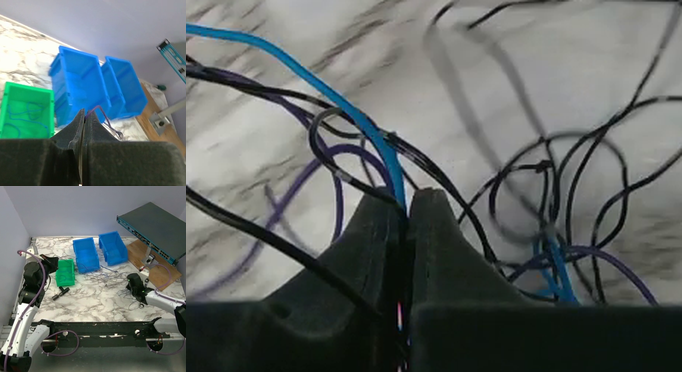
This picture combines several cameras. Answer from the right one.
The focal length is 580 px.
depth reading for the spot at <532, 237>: 18.7 cm
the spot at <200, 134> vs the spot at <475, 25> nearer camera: The spot at <475, 25>
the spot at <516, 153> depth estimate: 18.8 cm
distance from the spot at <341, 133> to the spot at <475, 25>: 6.0 cm
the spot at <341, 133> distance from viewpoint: 20.4 cm
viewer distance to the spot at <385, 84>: 19.9 cm
